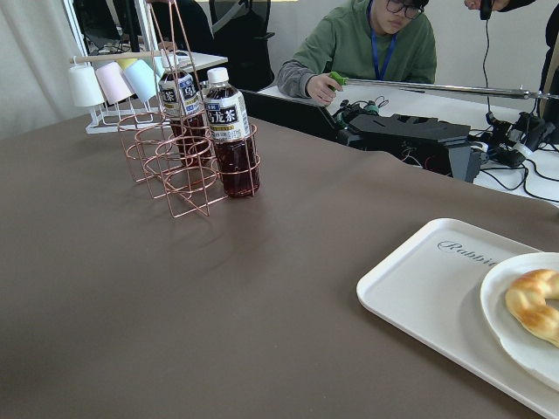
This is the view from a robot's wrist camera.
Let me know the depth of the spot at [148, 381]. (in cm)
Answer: 41.1 centimeters
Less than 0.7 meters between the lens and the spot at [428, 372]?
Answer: yep
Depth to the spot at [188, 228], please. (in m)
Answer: 0.639 meters
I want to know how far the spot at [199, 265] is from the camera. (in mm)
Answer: 560 millimeters
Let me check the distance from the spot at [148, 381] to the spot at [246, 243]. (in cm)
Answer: 23.9 centimeters
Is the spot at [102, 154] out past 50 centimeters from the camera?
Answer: yep
